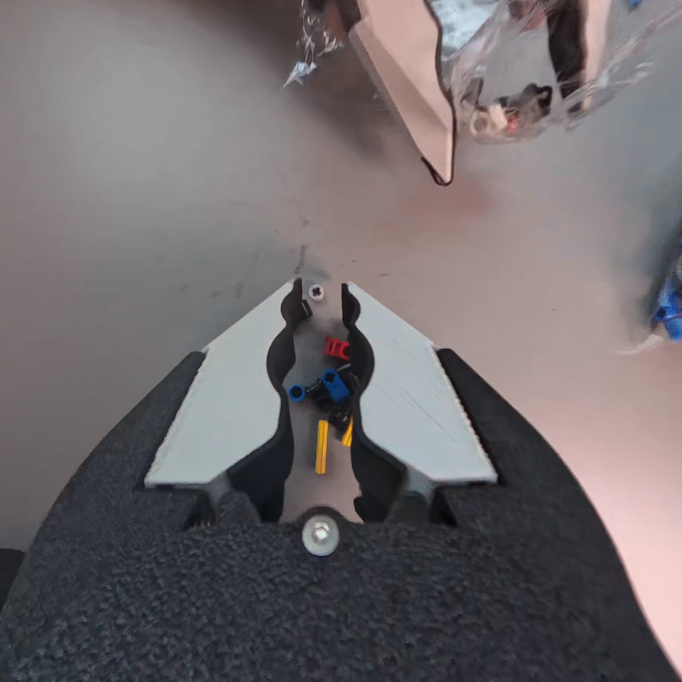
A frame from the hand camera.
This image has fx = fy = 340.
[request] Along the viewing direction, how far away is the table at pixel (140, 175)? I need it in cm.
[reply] Around 16.5 centimeters.
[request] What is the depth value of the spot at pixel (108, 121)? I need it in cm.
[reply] I'd say 16.6 centimeters.
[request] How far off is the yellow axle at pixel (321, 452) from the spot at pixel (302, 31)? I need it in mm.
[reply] Looks like 219 millimeters.
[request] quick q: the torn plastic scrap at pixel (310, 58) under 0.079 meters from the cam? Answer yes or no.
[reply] No
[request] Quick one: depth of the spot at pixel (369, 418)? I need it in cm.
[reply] Maybe 7.7 centimeters.
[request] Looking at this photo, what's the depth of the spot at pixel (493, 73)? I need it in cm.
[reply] 11.7 centimeters.
